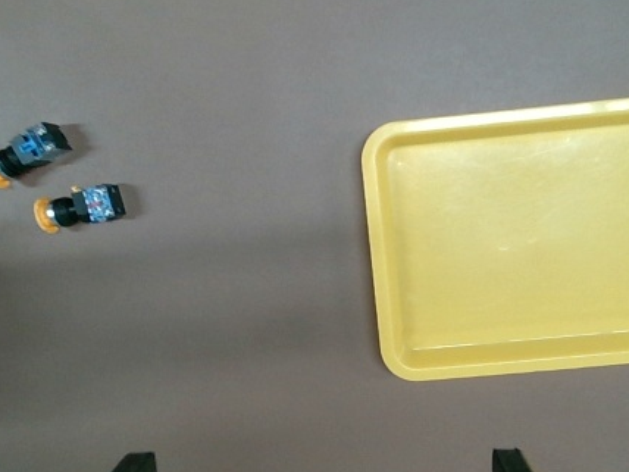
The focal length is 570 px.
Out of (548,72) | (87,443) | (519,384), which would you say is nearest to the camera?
(548,72)

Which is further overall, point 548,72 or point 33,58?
point 33,58

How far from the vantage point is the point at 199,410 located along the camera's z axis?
645 millimetres

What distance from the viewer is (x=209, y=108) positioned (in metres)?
0.596

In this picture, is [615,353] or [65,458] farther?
[65,458]

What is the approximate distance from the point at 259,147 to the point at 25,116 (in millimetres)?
249

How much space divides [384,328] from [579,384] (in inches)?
8.81

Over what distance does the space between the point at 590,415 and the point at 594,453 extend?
46 mm

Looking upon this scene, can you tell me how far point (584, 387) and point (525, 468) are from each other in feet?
1.725

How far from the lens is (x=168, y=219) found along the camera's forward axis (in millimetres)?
619

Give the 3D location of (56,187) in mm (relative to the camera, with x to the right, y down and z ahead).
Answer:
(-273, -51, 629)

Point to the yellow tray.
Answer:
(544, 237)

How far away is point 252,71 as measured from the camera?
585 millimetres

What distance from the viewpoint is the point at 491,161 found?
0.567 meters

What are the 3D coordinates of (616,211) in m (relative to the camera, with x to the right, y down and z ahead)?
(0.309, -0.026, 0.557)

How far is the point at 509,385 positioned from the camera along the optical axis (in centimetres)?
59.6

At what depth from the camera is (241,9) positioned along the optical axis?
57.8cm

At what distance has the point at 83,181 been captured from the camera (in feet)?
2.049
